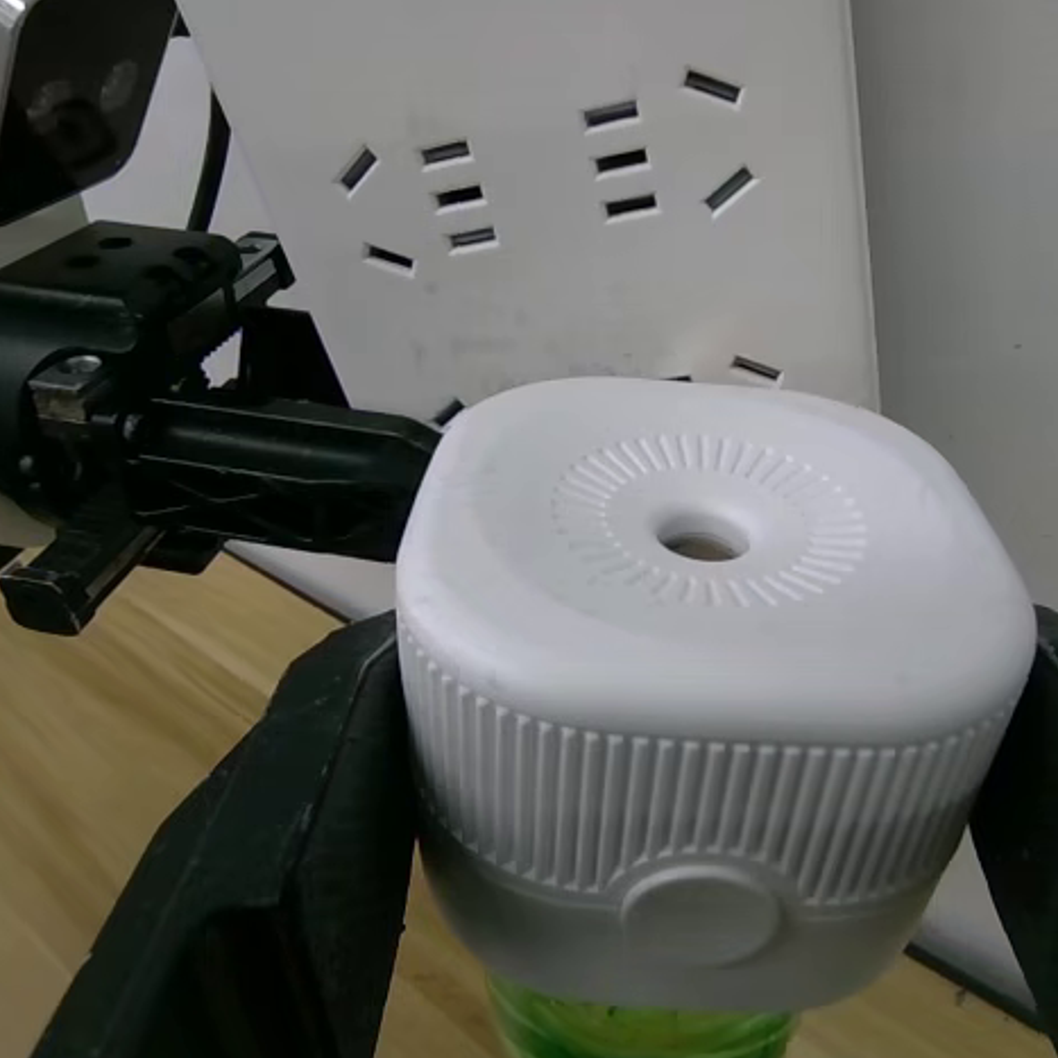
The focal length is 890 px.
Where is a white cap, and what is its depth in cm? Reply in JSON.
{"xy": [719, 624], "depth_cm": 7.1}
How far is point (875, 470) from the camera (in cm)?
9.6
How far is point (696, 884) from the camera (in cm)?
7.0
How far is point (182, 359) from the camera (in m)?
0.16
